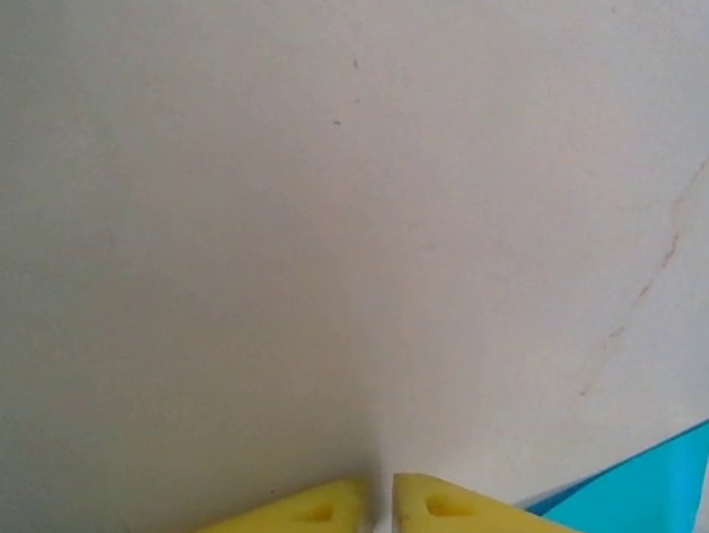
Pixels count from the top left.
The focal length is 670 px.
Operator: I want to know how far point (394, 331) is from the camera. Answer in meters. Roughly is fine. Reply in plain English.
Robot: I'd estimate 0.09 m.
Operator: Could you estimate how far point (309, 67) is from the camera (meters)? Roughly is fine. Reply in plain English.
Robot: Point (309, 67) sits about 0.07 m away.
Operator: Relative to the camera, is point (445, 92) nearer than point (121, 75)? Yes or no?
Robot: No.
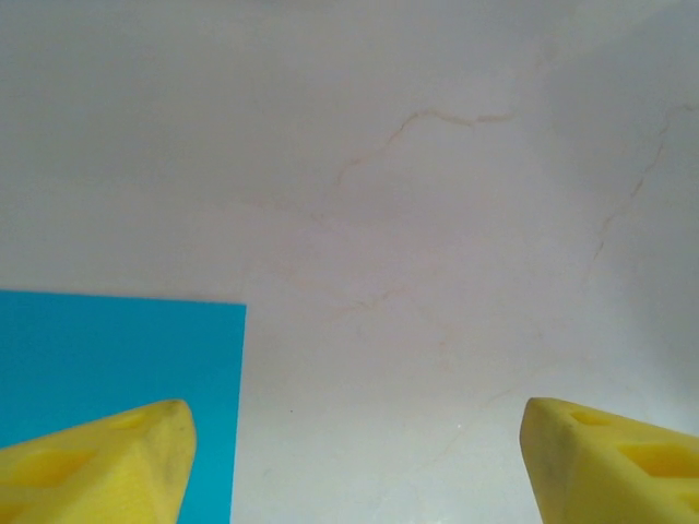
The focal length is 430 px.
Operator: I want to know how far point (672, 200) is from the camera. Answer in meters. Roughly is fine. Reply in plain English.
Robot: I'd estimate 0.32 m.
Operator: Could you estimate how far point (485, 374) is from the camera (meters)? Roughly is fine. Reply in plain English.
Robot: Point (485, 374) sits about 0.24 m away.
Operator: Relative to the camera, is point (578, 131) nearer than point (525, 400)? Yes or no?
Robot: No.
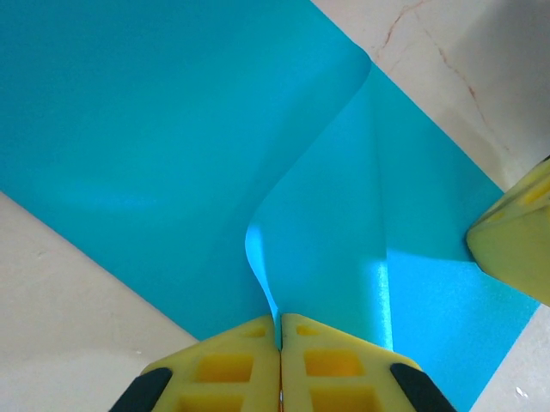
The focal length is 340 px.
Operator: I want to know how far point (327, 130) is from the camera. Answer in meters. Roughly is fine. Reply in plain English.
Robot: I'd estimate 0.10 m.
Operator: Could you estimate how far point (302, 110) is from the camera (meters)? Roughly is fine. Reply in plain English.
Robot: Point (302, 110) sits about 0.10 m away.
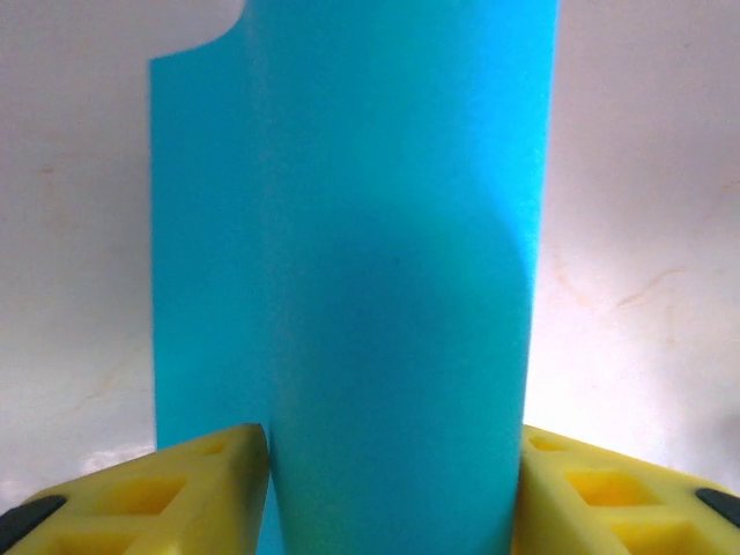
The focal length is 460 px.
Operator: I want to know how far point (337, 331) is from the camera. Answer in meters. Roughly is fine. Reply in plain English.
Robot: I'd estimate 0.07 m.
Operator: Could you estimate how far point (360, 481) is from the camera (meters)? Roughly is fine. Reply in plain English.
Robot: Point (360, 481) sits about 0.07 m away.
